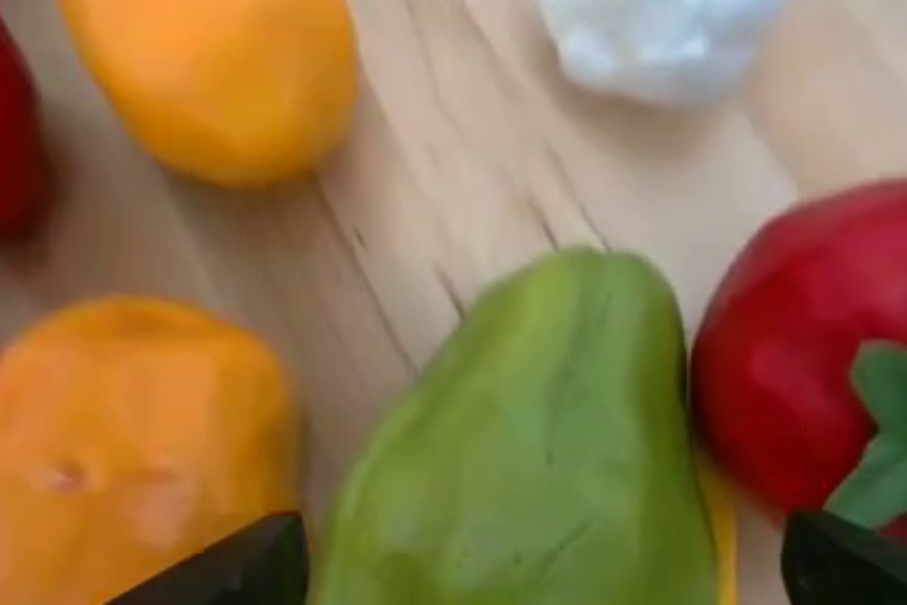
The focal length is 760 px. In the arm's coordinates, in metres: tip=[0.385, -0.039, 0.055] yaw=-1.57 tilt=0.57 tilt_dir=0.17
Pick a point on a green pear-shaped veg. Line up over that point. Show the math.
Green pear-shaped veg: at (516, 592)
Spot straight below the gripper: (548, 547)
Error right in the image: about -0.004 m
Error up in the image: about -0.006 m
Image right, in the arm's axes = (cos(yaw), sin(yaw)) = (cos(-1.57), sin(-1.57)) = (0.001, -1.000)
Image up, in the arm's axes = (-sin(yaw), cos(yaw)) = (1.000, 0.001)
Move = error right * image right + error up * image up = -0.004 * (0.001, -1.000) + (-0.006) * (1.000, 0.001) = (-0.006, 0.004) m
Target = tip + move = (0.385, -0.039) + (-0.006, 0.004) = (0.379, -0.035) m
Distance to move = sqrt((-0.006)^2 + 0.004^2) = 0.007 m
Already lined up (within 0.02 m)? 0.007 < 0.02, so yes
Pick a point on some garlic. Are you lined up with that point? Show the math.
Garlic: at (657, 48)
Spot straight below the gripper: (548, 547)
Error right in the image: about 0.023 m
Error up in the image: about 0.100 m
Image right, in the arm's axes = (cos(yaw), sin(yaw)) = (cos(-1.57), sin(-1.57)) = (0.001, -1.000)
Image up, in the arm's axes = (-sin(yaw), cos(yaw)) = (1.000, 0.001)
Move = error right * image right + error up * image up = 0.023 * (0.001, -1.000) + 0.100 * (1.000, 0.001) = (0.100, -0.023) m
Target = tip + move = (0.385, -0.039) + (0.100, -0.023) = (0.485, -0.062) m
Distance to move = sqrt(0.100^2 + (-0.023)^2) = 0.103 m
Lined up (within 0.02 m)? 0.103 >= 0.02, so no
